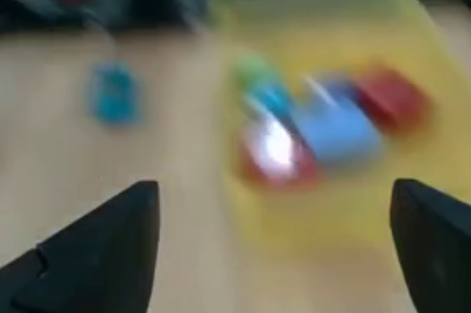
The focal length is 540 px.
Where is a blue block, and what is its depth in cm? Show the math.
Location: (335, 126)
Opposite edges: (303, 140), (371, 123)
Apparent span = √((371 − 303)² + (140 − 123)²) = 70 px
Physical span ≈ 5.6 cm
Distance = focal length × physical span / apparent span = 540 × 5.6 / 70 = 43.2 cm
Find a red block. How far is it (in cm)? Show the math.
Location: (392, 101)
Opposite edges: (366, 76), (415, 124)
Apparent span = √((415 − 366)² + (124 − 76)²) = 69 px
Physical span ≈ 5.8 cm
Distance = focal length × physical span / apparent span = 540 × 5.8 / 69 = 45.4 cm
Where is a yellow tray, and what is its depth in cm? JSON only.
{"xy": [341, 25], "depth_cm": 55.1}
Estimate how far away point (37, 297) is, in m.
0.061
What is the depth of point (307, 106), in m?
0.468
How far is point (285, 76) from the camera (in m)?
0.514
